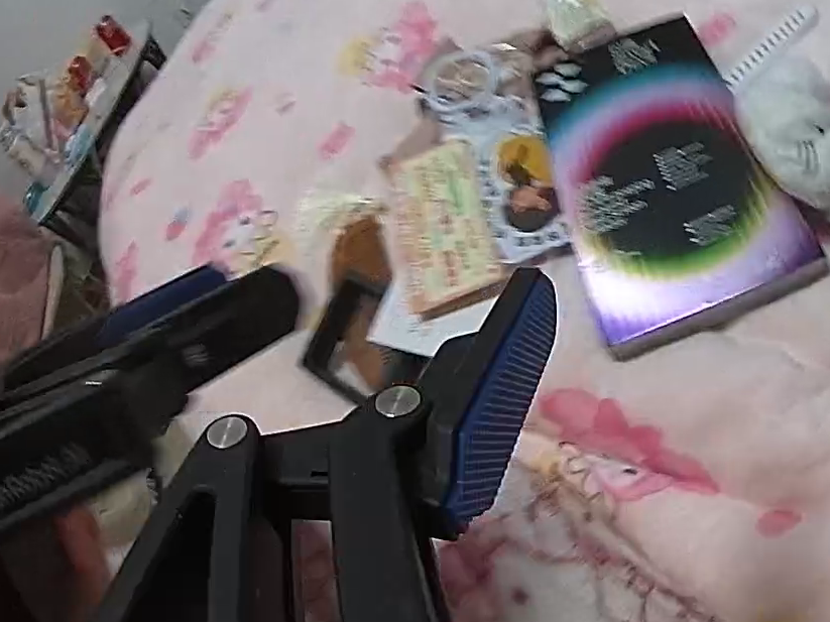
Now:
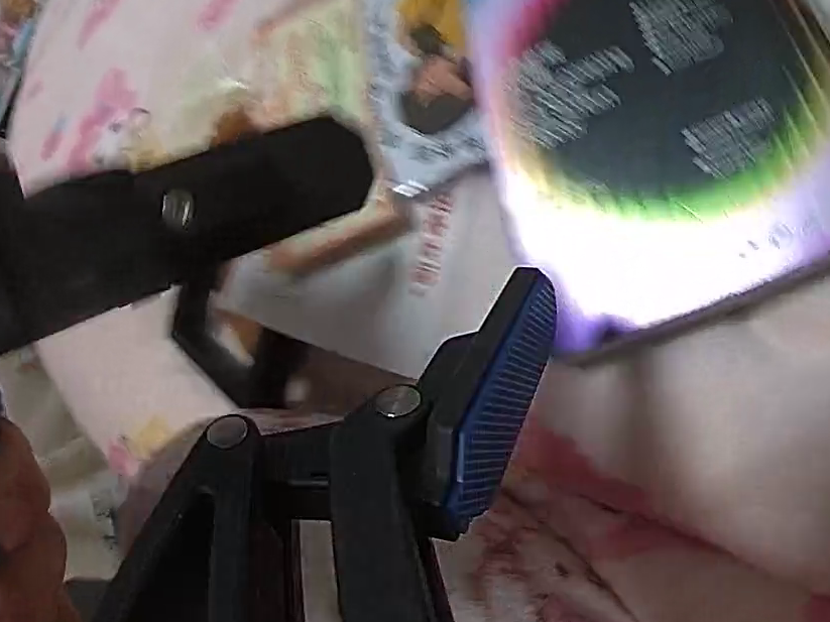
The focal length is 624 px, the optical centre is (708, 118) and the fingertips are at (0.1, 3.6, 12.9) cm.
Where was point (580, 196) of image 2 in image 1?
[625, 259]
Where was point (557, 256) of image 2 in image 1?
[609, 294]
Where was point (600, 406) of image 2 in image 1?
[634, 382]
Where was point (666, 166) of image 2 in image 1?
[673, 242]
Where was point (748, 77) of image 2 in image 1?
[721, 192]
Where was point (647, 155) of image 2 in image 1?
[663, 236]
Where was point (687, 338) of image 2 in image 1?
[687, 338]
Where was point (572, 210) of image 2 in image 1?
[619, 267]
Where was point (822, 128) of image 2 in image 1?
[762, 218]
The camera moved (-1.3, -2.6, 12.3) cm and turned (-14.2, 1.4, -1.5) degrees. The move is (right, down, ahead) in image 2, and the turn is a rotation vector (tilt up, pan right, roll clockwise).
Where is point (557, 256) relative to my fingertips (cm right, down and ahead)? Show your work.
Match in image 1: (609, 294)
Lens distortion: small
Without the rotation = (609, 294) rotated by (14.2, -1.4, 1.5) degrees = (595, 133)
Parallax in y = 133 − 256 = -123 px
Pixels from centre = 133 − 118 = 15 px
Depth = (focal length × move down − pixels from centre × move ahead) / parallax = (624 × (-2.6) − 15 × 12.3) / (-123) = (-1622.4 − 184.5) / (-123) = -1806.9 / (-123) = 14.7 cm
Right of the camera ≈ -3.7 cm
Down from the camera ≈ 3.4 cm
From the fingertips = (right, down, depth) − fingertips = (-3.7, 3.4, 14.7) − (0.1, 3.6, 12.9) = (-3.8, -0.2, 1.8) cm
Would the fingertips close on that exact spot? no
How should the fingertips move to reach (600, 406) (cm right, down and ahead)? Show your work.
Match in image 1: (634, 382)
Lens distortion: large, but it has little effect on this depth
Without the rotation = (634, 382) rotated by (14.2, -1.4, 1.5) degrees = (619, 212)
Parallax in y = 212 − 406 = -194 px
Pixels from centre = 212 − 118 = 94 px
Depth = (focal length × move down − pixels from centre × move ahead) / parallax = (624 × (-2.6) − 94 × 12.3) / (-194) = (-1622.4 − 1156.2) / (-194) = -2778.6 / (-194) = 14.3 cm
Right of the camera ≈ -2.7 cm
Down from the camera ≈ 7.2 cm
From the fingertips = (right, down, depth) − fingertips = (-2.7, 7.2, 14.3) − (0.1, 3.6, 12.9) = (-2.8, 3.6, 1.4) cm
Would the fingertips close on that exact spot? no
